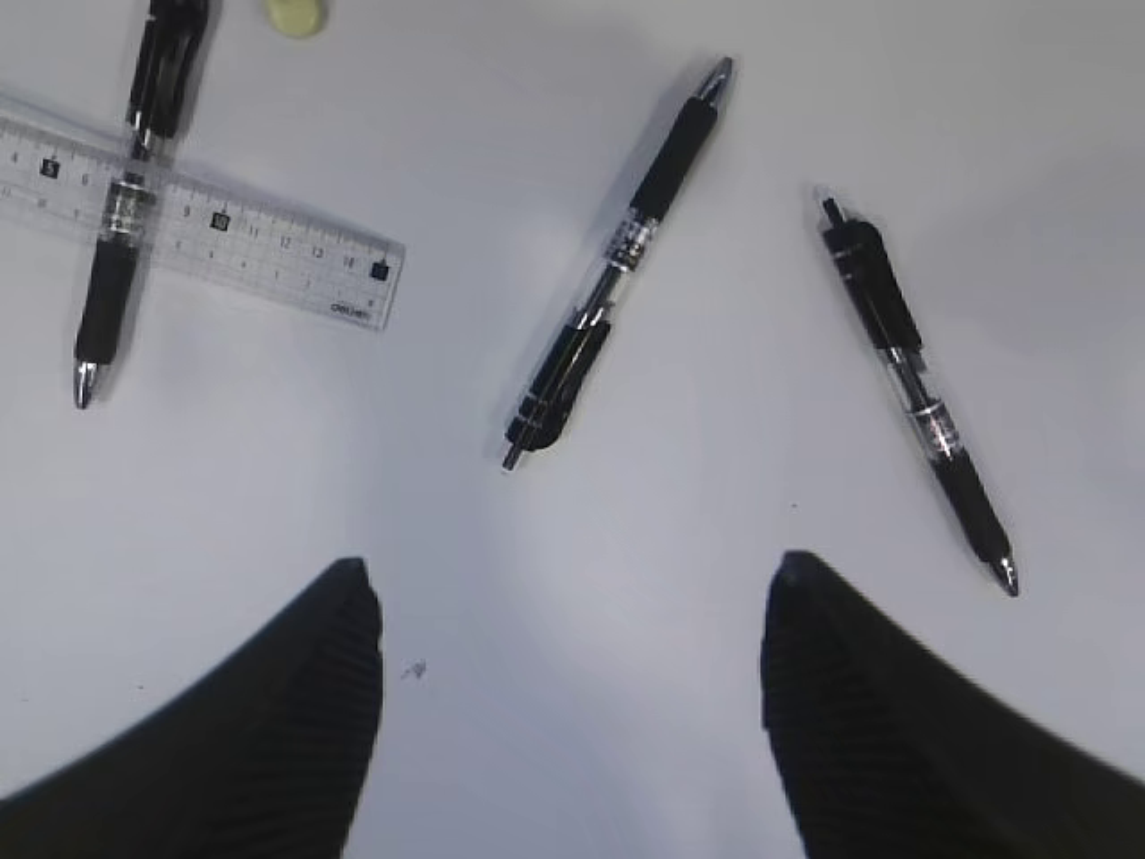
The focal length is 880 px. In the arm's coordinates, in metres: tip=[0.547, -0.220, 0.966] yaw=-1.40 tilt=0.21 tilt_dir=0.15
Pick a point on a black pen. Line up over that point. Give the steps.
Black pen: at (546, 407)
Where the gripper would land: (554, 362)
Gap right in the picture ≈ -0.002 m
Gap up in the picture ≈ -0.014 m
Picture right, in the arm's axes = (cos(yaw), sin(yaw)) = (cos(-1.40), sin(-1.40)) = (0.170, -0.985)
Picture up, in the arm's axes = (-sin(yaw), cos(yaw)) = (0.985, 0.170)
Move = gap right × picture right + gap up × picture up = -0.002 × (0.170, -0.985) + (-0.014) × (0.985, 0.170) = (-0.014, 0.000) m
New position = tip + move = (0.547, -0.220) + (-0.014, 0.000) = (0.533, -0.220) m
Distance to move = √((-0.014)² + 0.000²) = 0.014 m
Lined up to begin with (within 0.02 m)? 0.014 < 0.02, so yes
